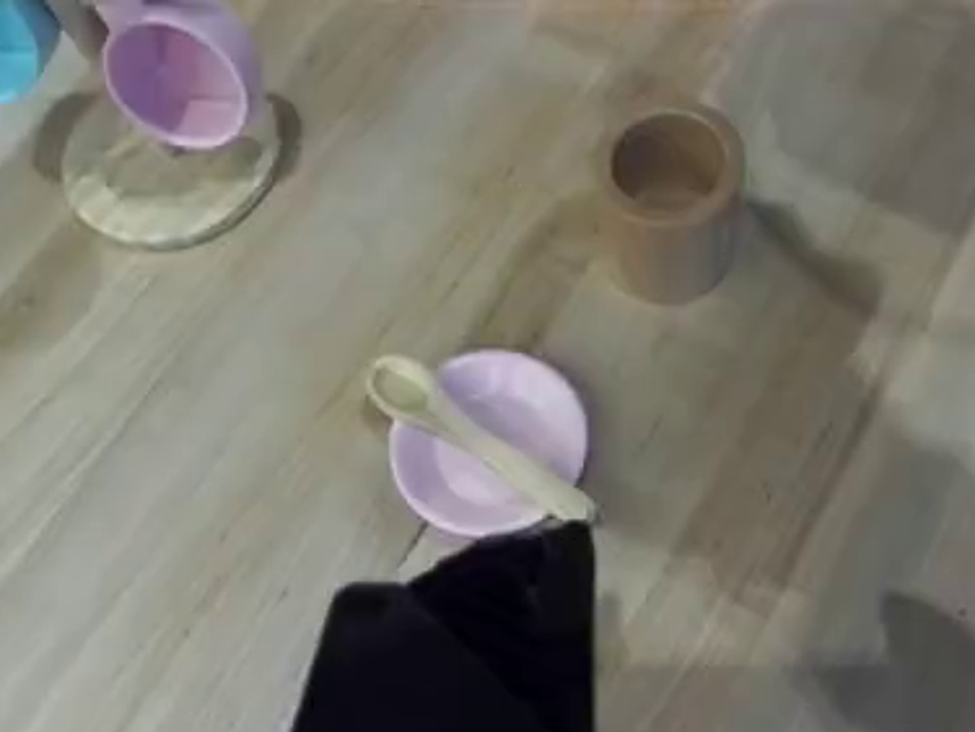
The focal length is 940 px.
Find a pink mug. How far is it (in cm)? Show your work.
Pixel: (177, 81)
Opposite edges: (102, 75), (258, 75)
Size in the image = 258 - 102 = 156 px
Physical size ~ 5.9 cm
Depth = focal length * physical size / size in the image = 940 * 5.9 / 156 = 35.6 cm
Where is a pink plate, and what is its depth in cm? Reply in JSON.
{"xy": [530, 406], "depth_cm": 38.4}
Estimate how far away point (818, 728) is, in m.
0.342
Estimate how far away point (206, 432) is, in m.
0.395
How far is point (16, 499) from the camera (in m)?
0.390
